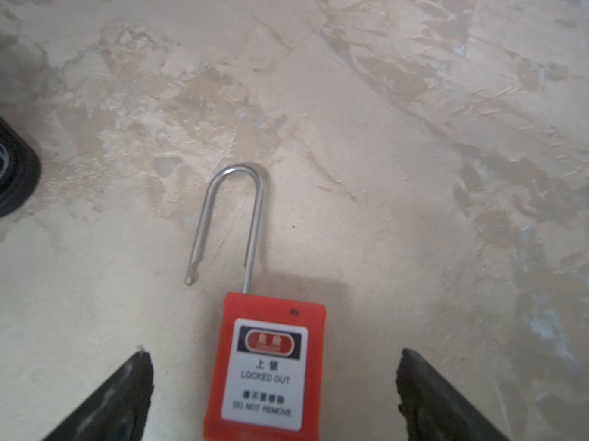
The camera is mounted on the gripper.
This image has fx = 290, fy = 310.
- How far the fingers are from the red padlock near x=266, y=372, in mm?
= 9
